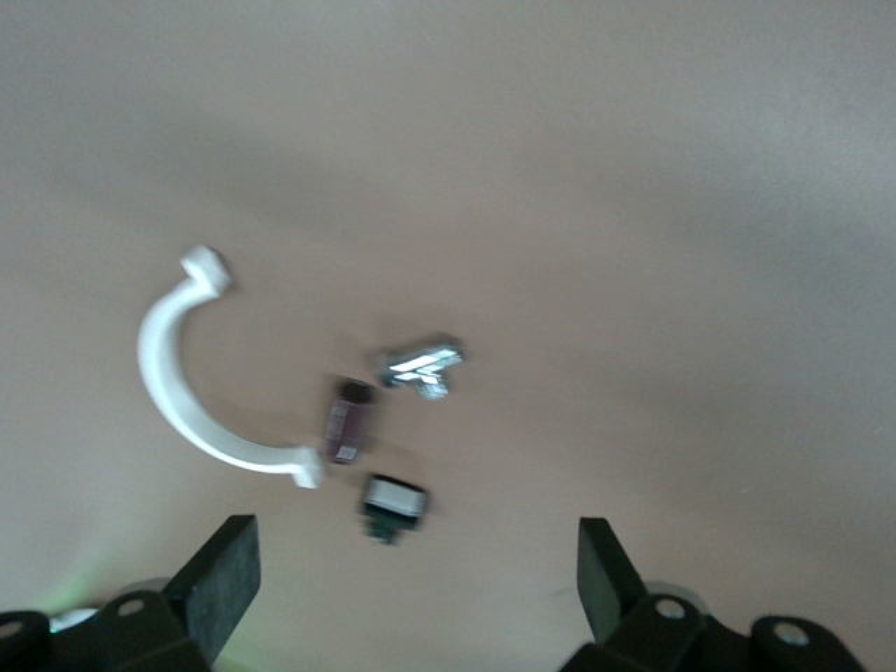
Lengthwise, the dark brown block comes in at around 6.4 centimetres.
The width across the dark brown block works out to 3.0 centimetres.
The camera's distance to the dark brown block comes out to 39.9 centimetres.
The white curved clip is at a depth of 41.5 centimetres.
